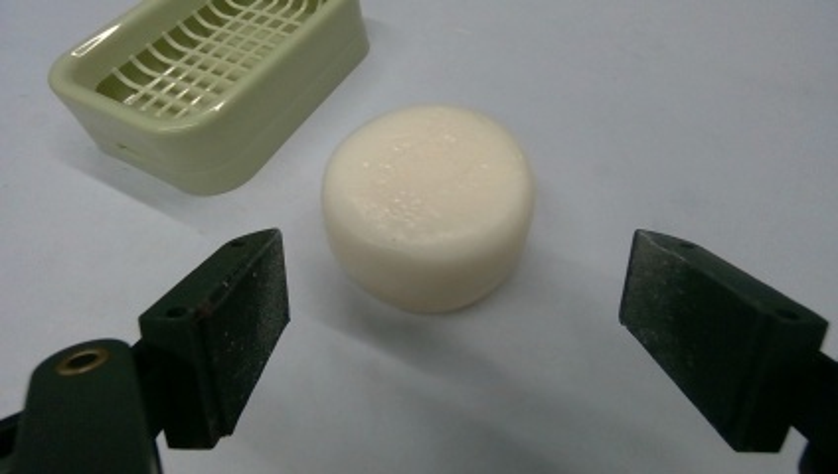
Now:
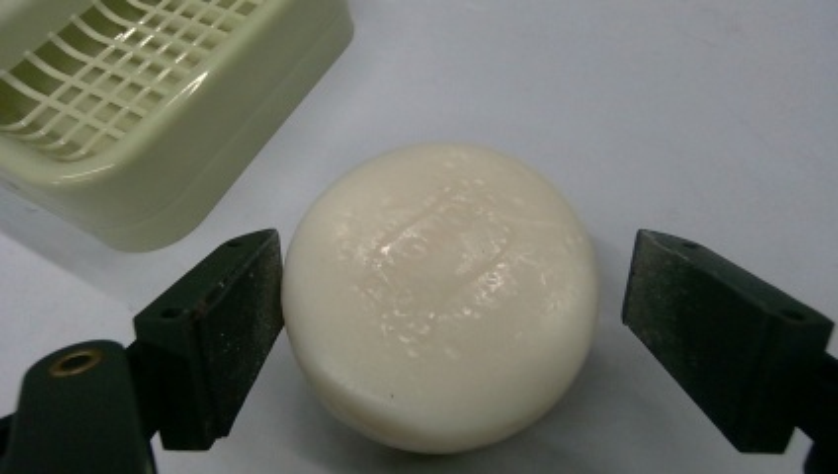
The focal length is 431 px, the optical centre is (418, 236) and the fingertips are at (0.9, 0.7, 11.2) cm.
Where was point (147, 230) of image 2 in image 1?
[215, 175]
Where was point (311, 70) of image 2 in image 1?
[337, 72]
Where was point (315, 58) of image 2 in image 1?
[340, 63]
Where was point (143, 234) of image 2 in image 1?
[212, 179]
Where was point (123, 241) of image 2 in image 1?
[196, 185]
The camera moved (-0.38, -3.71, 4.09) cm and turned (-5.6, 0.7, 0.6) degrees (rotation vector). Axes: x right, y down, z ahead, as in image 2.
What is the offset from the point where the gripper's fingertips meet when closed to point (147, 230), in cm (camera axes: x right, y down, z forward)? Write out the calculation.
Match in image 1: (215, 175)
Lens distortion: small
Corrected for the turn = (215, 175) rotated by (5.6, -0.7, -0.6) degrees = (204, 133)
Shift in y = 133 − 230 = -97 px
Pixels from centre = 133 − 236 = -103 px
Depth = (focal length × move down − pixels from centre × move ahead) / shift = (431 × (-3.71) − (-103) × 4.09) / (-97) = (-1599.01 − (-421.27)) / (-97) = -1177.74 / (-97) = 12.1 cm
Right of the camera = (x − centre x) × depth / focal length = (147 − 418) × 12.1 / 431 = -7.6 cm
Down from the camera = (y − centre y) × depth / focal length = (230 − 236) × 12.1 / 431 = -0.2 cm
From the fingertips = (right, down, depth) − fingertips = (-7.6, -0.2, 12.1) − (0.9, 0.7, 11.2) = (-8.5, -0.9, 0.9) cm
Would closing now pinch that exact spot? no
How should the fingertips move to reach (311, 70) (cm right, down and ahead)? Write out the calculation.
Match in image 1: (337, 72)
Lens distortion: small
Corrected for the turn = (337, 72) rotated by (5.6, -0.7, -0.6) degrees = (326, 22)
Shift in y = 22 − 70 = -48 px
Pixels from centre = 22 − 236 = -214 px
Depth = (focal length × move down − pixels from centre × move ahead) / shift = (431 × (-3.71) − (-214) × 4.09) / (-48) = (-1599.01 − (-875.26)) / (-48) = -723.75 / (-48) = 15.1 cm
Right of the camera = (x − centre x) × depth / focal length = (311 − 418) × 15.1 / 431 = -3.7 cm
Down from the camera = (y − centre y) × depth / focal length = (70 − 236) × 15.1 / 431 = -5.8 cm
From the fingertips = (right, down, depth) − fingertips = (-3.7, -5.8, 15.1) − (0.9, 0.7, 11.2) = (-4.6, -6.5, 3.9) cm
Would closing now pinch that exact spot? no
